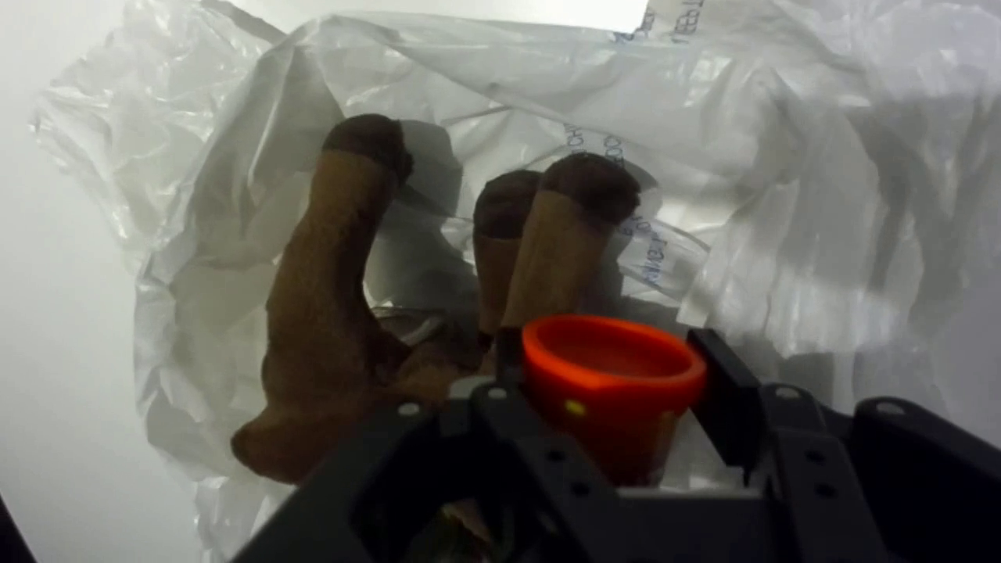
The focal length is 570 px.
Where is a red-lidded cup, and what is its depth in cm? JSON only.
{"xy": [610, 391], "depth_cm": 13.3}
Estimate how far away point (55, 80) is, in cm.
28.9
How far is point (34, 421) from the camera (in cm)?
42.1
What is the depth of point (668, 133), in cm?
17.4
